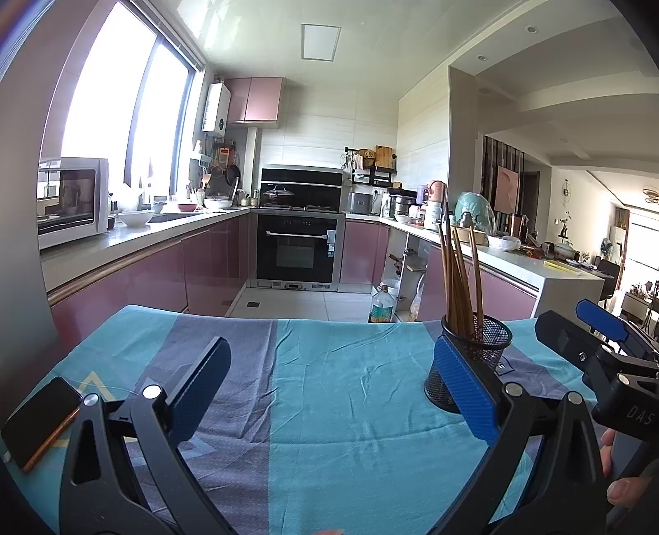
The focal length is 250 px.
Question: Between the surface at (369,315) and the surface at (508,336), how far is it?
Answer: 1.71 metres.

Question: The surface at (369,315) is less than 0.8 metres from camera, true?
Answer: No.

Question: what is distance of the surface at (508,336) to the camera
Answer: 0.22 metres.

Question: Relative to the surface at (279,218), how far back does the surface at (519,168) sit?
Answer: 0.62 metres.

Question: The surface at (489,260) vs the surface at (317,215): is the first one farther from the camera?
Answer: No.

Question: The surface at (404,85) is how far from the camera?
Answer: 2.12 metres.

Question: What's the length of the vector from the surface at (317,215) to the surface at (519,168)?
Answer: 3.25 metres.

